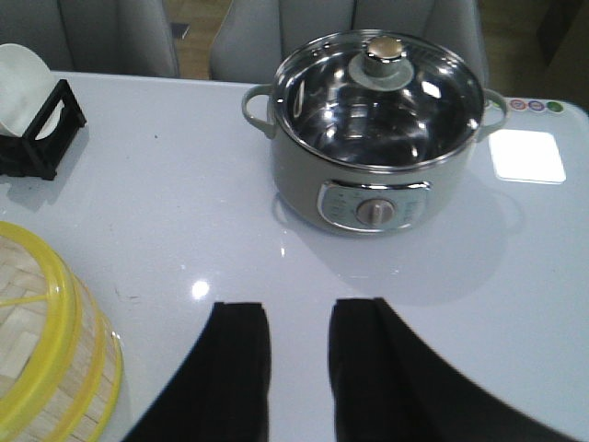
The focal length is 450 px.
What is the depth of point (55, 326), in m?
0.347
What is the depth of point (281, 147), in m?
0.510
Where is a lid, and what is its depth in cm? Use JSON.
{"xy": [377, 82], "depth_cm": 48.6}
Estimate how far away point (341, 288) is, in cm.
53.0
